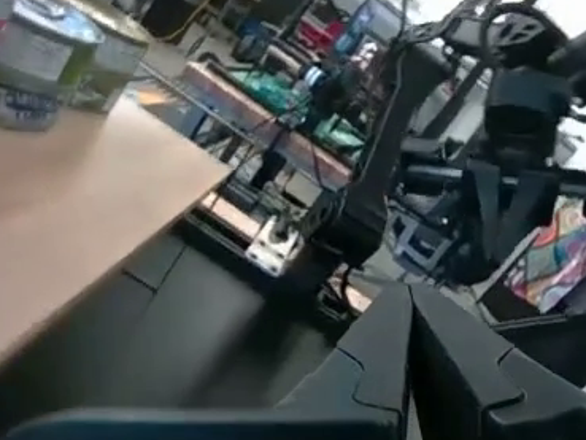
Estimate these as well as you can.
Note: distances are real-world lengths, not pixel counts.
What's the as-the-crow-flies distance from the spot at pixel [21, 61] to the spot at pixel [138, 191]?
~96 mm
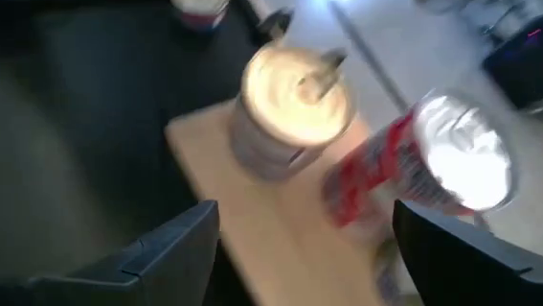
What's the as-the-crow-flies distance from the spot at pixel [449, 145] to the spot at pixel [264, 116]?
~120 mm
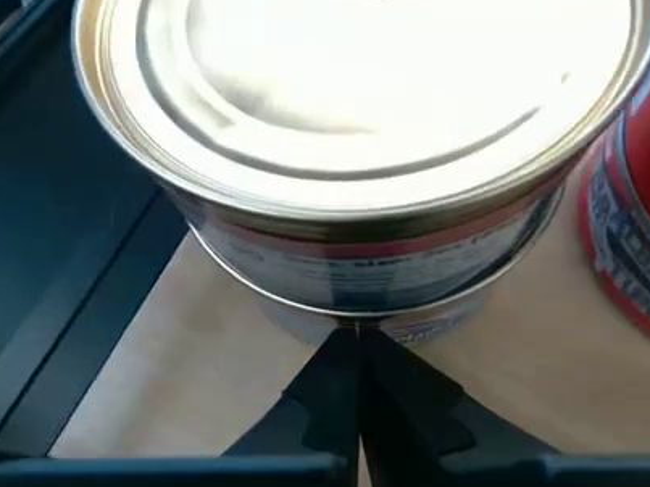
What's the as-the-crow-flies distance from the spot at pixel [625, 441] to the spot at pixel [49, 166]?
~397 mm
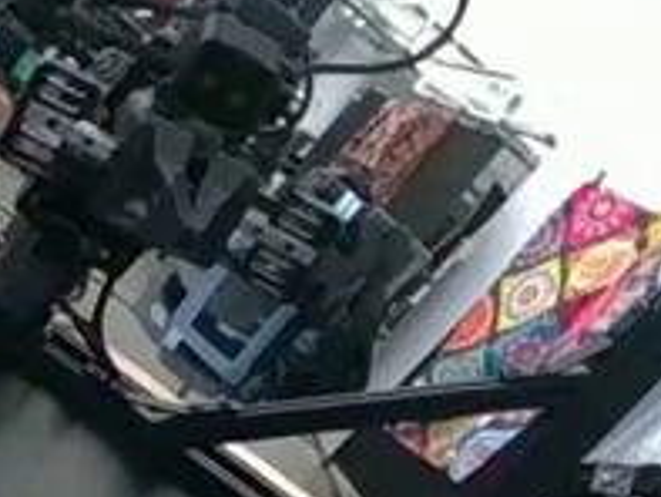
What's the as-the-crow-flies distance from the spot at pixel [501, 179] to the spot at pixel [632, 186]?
~557 mm
